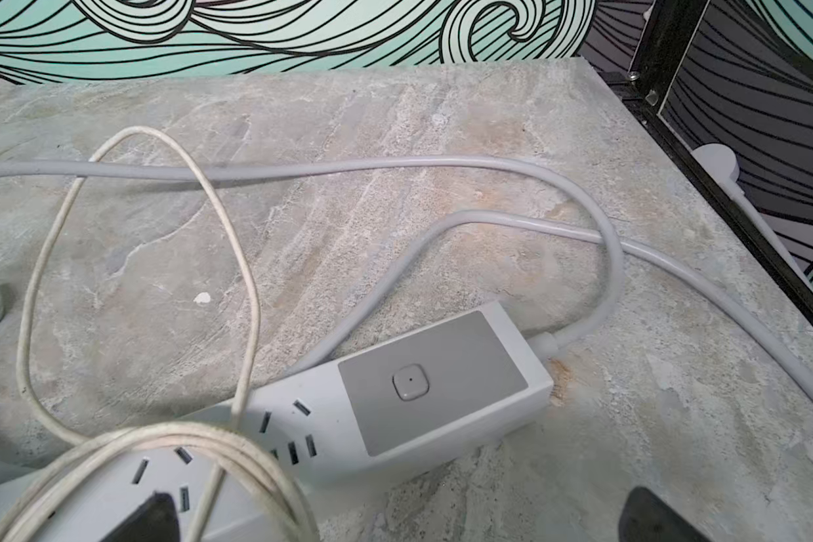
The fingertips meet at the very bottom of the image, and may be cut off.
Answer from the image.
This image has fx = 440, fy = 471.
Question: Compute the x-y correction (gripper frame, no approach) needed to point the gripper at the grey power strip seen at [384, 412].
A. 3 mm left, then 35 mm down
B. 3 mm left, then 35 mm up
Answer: A.

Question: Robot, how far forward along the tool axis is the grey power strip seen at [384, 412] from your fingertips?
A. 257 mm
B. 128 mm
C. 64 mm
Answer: C.

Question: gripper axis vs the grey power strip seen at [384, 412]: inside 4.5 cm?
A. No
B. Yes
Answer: B.

